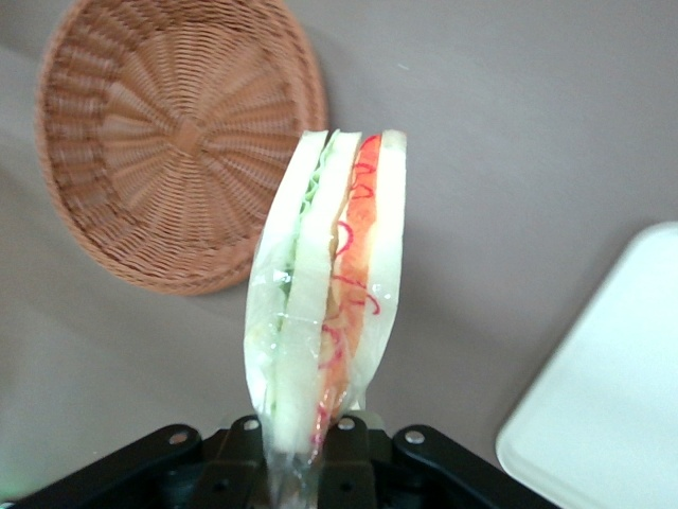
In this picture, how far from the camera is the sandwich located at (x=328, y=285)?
About 14 cm
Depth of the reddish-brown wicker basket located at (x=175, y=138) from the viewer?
About 41 cm
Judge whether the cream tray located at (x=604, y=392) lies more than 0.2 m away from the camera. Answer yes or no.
Yes
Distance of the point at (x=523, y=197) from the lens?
About 36 cm
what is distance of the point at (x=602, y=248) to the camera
About 35 cm
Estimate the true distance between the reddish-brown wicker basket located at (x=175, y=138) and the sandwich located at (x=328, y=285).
About 34 cm
